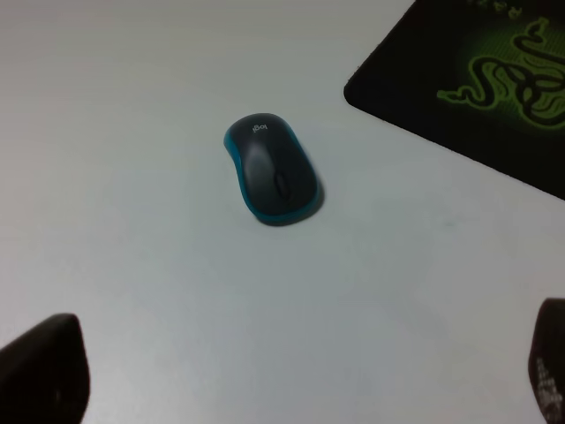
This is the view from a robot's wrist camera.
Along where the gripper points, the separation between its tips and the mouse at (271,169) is 27 centimeters.
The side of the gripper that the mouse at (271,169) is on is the left.
